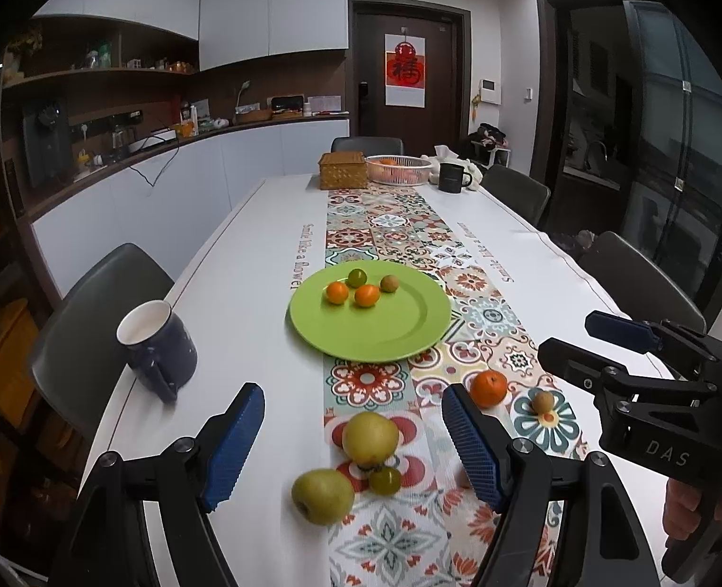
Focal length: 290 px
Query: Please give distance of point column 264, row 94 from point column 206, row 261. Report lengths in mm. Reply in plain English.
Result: The actual distance between point column 264, row 94 and point column 206, row 261 is close to 1871 mm.
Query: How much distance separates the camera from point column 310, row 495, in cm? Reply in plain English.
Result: Looking through the camera, point column 310, row 495 is about 16.8 cm away.
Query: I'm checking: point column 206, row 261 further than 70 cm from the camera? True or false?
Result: false
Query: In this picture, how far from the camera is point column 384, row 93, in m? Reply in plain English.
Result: From the lens, point column 384, row 93 is about 1.950 m away.
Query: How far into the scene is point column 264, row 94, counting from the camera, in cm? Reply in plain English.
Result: Point column 264, row 94 sits 170.6 cm from the camera.
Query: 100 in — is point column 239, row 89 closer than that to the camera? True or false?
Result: true
